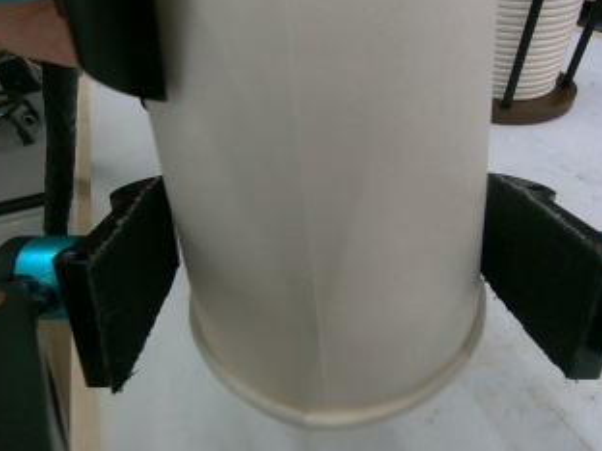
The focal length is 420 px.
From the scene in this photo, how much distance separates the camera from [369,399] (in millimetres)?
85

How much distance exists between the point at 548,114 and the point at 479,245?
0.279 meters

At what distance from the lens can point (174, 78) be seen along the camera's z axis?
67 mm

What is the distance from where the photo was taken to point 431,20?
60mm

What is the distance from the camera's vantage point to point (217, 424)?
0.539 feet

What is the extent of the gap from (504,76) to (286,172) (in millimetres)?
308

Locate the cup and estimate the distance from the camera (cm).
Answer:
(319, 207), 6.8 cm

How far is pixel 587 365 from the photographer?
0.255 ft

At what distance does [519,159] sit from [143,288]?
0.273 metres

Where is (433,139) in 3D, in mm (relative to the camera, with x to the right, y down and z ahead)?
(22, -14, 69)

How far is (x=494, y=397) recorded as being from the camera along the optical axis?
165mm

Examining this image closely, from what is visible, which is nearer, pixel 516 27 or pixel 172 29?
pixel 172 29

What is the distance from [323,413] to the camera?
0.282ft

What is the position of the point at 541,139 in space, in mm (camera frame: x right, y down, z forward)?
(171, -61, 301)

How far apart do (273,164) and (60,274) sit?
4.1cm

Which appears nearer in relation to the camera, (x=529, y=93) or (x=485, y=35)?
(x=485, y=35)

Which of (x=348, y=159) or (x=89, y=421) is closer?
(x=348, y=159)

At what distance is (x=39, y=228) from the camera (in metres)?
1.158
